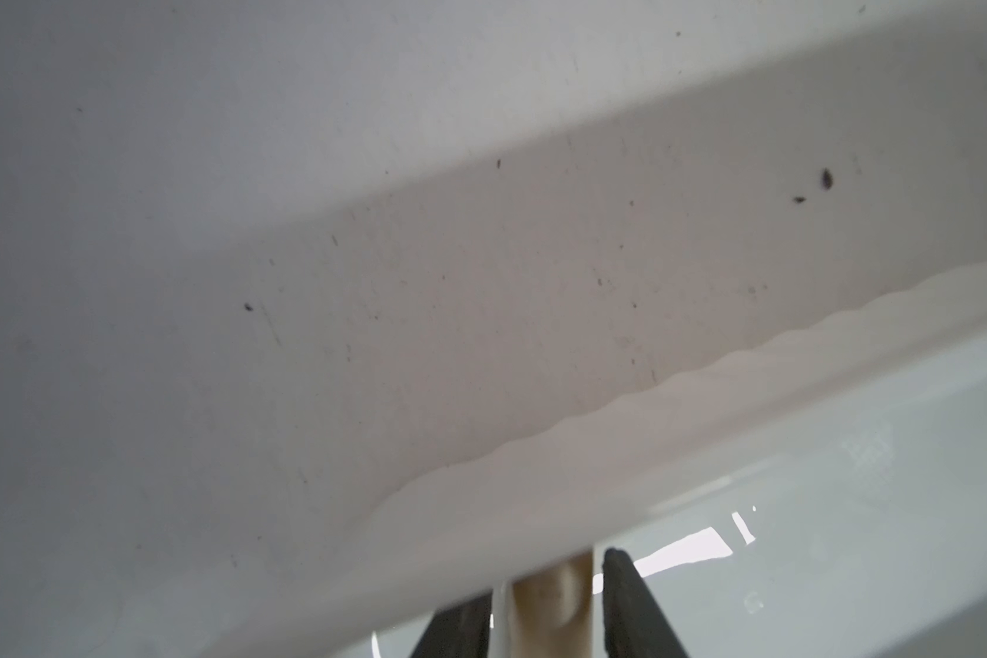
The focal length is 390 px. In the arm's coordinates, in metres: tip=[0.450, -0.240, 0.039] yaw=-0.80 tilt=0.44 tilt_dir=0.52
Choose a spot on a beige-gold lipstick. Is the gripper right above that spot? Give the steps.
Beige-gold lipstick: pixel (552, 605)
Spot straight below the gripper: (529, 562)
Offset right in the picture ≈ 0.004 m
Offset up in the picture ≈ -0.006 m
Picture right, in the arm's axes = (cos(yaw), sin(yaw)) = (cos(-0.80), sin(-0.80)) = (0.697, -0.717)
Picture up, in the arm's axes = (-sin(yaw), cos(yaw)) = (0.717, 0.697)
Move = offset right * picture right + offset up * picture up = 0.004 * (0.697, -0.717) + (-0.006) * (0.717, 0.697) = (-0.002, -0.007) m
Target = tip + move = (0.450, -0.240) + (-0.002, -0.007) = (0.448, -0.247) m
Length of the move = sqrt((-0.002)^2 + (-0.007)^2) = 0.007 m
Lined up (within 0.02 m)? 0.007 < 0.02, so yes
